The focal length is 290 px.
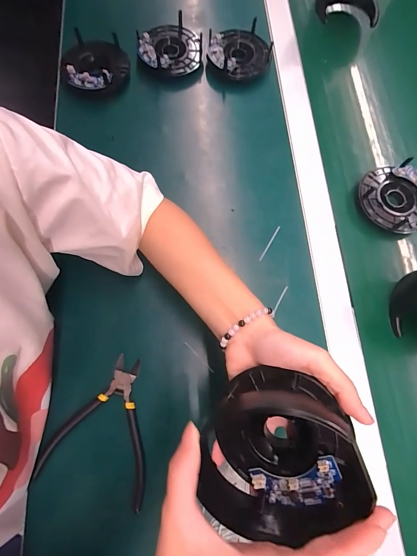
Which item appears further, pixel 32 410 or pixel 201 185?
pixel 201 185

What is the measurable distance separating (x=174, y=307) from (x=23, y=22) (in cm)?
108.5

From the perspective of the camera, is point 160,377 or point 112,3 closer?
point 160,377

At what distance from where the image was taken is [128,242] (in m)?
0.270

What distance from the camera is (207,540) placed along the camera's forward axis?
0.546 ft

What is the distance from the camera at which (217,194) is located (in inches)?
15.96

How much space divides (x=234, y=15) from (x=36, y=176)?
0.784m

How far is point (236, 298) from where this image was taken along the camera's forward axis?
25.8 cm

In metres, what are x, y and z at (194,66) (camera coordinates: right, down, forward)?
(-0.022, -0.331, 0.454)

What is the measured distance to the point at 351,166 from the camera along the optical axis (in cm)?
42.7

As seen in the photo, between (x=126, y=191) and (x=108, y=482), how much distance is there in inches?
11.99

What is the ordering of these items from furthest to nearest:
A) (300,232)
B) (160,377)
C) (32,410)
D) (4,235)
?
(300,232), (160,377), (32,410), (4,235)

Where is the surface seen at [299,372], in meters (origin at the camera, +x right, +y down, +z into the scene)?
(0.067, 0.070, 0.214)

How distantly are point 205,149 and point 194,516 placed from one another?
16.24 inches

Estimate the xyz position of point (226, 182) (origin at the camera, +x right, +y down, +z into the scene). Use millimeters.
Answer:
(26, -135, 412)

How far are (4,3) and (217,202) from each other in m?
1.101

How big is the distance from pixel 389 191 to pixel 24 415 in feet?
1.673

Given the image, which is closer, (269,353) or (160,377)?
(269,353)

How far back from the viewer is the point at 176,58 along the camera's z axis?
0.445 meters

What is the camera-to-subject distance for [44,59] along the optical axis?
88.9 cm

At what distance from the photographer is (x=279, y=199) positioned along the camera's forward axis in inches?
15.74

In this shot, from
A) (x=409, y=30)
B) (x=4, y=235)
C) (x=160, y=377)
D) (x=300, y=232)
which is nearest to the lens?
(x=4, y=235)

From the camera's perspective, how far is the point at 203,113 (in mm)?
436
